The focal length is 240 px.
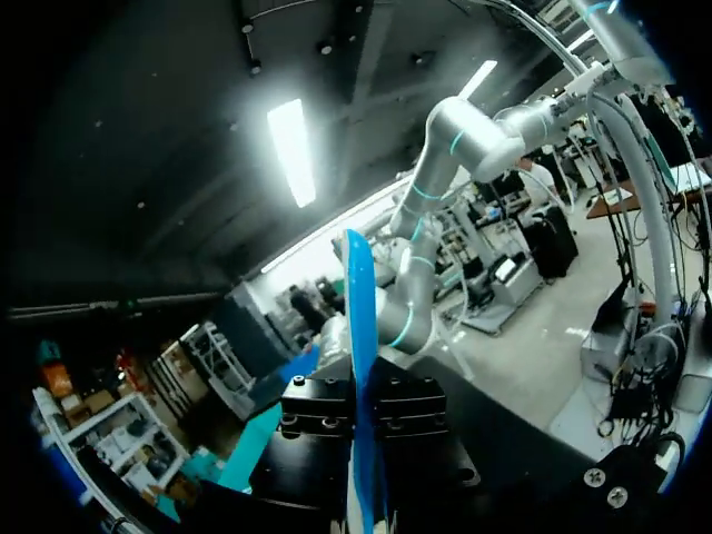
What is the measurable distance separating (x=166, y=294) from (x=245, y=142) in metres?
3.18

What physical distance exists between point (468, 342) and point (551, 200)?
5.191 ft

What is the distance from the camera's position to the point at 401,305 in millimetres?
460

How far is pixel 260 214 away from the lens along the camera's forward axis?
12.195 feet

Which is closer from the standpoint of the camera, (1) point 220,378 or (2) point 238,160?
(2) point 238,160

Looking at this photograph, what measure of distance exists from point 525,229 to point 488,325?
905 millimetres

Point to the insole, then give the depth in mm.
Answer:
(362, 356), 99 mm

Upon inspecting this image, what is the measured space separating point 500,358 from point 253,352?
1901 mm

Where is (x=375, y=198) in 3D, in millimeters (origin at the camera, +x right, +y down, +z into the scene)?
(250, -1518, 4577)

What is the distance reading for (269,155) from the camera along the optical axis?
8.334ft

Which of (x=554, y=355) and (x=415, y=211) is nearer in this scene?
(x=415, y=211)

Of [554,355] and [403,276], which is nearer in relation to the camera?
[403,276]

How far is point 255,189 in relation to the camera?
3.01 metres

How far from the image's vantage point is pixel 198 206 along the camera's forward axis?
244.3cm

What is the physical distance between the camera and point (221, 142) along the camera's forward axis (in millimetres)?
1860

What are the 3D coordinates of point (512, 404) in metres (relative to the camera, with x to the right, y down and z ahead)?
(0.818, 0.715, 0.952)

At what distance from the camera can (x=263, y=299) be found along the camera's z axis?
4.71m

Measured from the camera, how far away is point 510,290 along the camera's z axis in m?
1.61
